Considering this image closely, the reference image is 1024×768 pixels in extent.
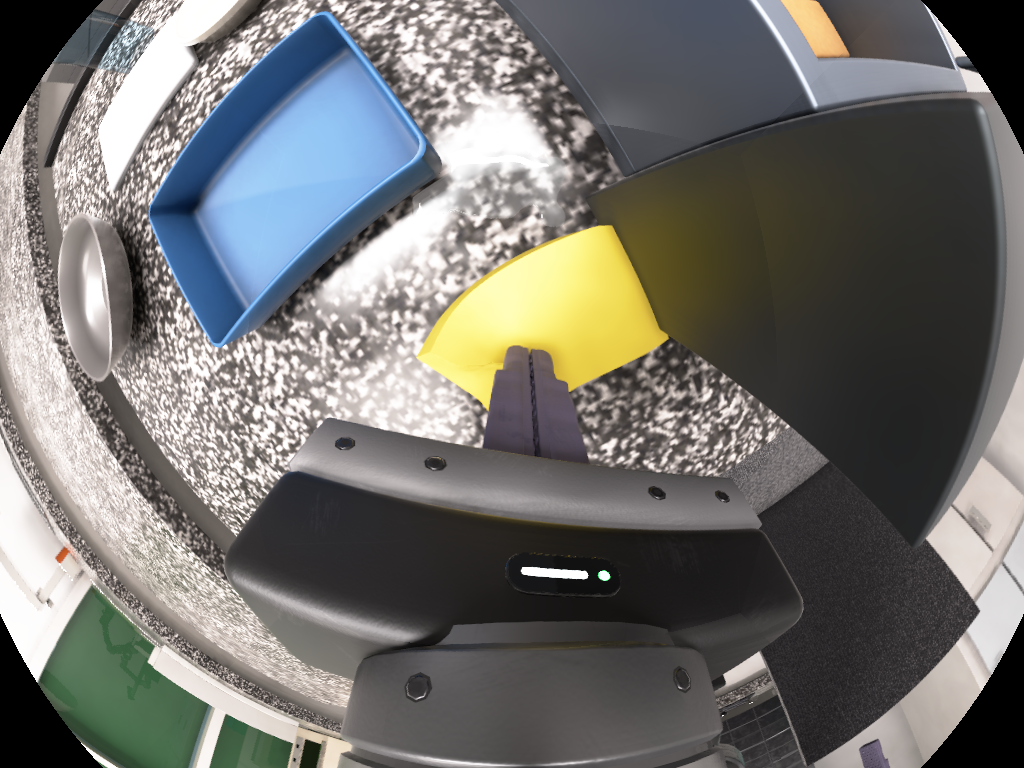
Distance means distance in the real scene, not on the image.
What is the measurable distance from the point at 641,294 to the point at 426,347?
0.124 meters

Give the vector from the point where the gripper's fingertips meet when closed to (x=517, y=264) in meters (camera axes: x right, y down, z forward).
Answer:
(-0.005, -0.053, -0.018)

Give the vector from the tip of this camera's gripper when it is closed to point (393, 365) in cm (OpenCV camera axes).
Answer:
(-8.8, -0.4, 3.5)

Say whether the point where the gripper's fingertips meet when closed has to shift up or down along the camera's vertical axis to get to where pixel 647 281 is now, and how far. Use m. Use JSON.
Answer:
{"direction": "up", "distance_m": 0.045}

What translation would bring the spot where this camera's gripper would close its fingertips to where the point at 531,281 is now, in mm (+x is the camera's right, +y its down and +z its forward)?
(3, -45, -14)

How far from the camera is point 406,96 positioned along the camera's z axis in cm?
14.7

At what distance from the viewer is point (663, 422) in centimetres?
24.6

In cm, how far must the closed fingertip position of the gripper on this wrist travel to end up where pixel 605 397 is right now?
7.9

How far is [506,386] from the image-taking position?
0.131 m

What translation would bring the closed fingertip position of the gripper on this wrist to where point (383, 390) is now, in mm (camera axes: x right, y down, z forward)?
(-98, 13, 42)

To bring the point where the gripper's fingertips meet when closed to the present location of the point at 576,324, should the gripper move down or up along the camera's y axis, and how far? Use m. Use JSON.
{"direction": "up", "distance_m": 0.024}

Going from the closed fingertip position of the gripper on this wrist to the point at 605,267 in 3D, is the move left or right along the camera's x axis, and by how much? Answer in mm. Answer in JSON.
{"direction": "right", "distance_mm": 43}

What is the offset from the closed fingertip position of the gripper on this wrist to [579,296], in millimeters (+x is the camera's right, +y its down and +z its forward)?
(29, -38, -10)

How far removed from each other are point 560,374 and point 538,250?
0.236ft

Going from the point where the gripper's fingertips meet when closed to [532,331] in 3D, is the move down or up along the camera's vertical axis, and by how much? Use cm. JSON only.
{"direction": "up", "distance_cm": 2.0}

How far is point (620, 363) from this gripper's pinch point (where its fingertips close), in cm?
5.7

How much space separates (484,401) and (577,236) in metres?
0.107

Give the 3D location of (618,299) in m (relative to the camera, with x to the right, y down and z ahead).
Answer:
(0.059, -0.047, 0.177)

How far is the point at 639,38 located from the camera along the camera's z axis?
70 mm

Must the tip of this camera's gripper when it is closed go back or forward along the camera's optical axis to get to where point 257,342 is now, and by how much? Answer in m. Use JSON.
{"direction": "forward", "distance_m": 0.022}
